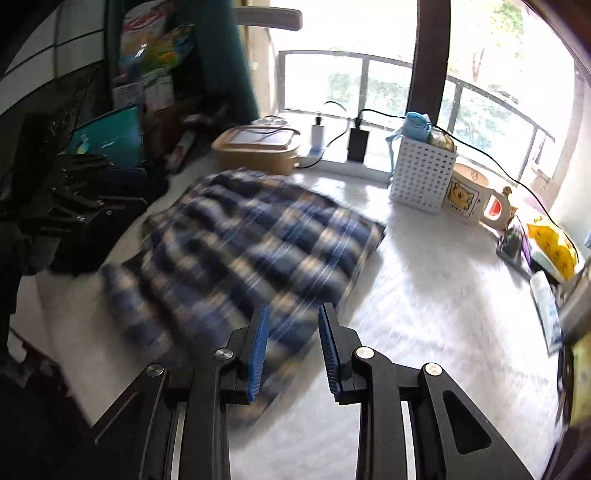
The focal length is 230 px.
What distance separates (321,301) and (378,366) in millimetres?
125

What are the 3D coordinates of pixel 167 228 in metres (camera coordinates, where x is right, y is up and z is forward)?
(-0.147, 0.030, 0.237)

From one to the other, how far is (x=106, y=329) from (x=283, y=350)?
19.9 cm

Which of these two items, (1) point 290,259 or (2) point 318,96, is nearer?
(1) point 290,259

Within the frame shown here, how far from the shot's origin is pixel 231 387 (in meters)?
0.064

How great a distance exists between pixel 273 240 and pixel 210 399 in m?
0.181

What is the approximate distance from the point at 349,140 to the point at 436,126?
0.533 ft

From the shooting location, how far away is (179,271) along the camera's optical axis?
199 mm

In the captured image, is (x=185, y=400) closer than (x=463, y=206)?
Yes

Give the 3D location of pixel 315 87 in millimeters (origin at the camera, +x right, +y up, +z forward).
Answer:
(187, 1404, 1541)

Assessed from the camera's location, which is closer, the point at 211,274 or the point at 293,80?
the point at 211,274

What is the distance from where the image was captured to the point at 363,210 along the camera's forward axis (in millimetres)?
324

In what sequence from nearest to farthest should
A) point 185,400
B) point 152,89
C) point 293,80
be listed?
point 185,400
point 152,89
point 293,80

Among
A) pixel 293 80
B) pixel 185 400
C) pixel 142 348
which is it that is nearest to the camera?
pixel 185 400

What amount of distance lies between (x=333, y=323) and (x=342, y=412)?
10.7 cm

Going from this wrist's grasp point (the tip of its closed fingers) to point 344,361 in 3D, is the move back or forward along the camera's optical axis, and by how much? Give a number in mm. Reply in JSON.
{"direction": "back", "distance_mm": 58}

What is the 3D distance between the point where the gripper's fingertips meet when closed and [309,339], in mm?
52

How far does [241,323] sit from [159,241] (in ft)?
0.451

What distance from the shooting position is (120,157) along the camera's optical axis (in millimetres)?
377

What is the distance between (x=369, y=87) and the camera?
1.338m

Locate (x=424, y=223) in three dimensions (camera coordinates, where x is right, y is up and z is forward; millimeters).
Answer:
(200, 47, 305)

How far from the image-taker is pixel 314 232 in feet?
0.764

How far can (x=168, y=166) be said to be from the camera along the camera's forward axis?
0.381 metres

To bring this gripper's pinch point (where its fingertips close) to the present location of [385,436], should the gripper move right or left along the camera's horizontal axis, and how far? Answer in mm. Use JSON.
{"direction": "right", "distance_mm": 21}

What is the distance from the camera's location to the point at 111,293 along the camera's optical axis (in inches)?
7.28

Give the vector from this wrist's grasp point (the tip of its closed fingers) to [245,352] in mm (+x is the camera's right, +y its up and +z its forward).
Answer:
(-19, 0, -51)

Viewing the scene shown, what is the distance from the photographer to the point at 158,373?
0.198ft
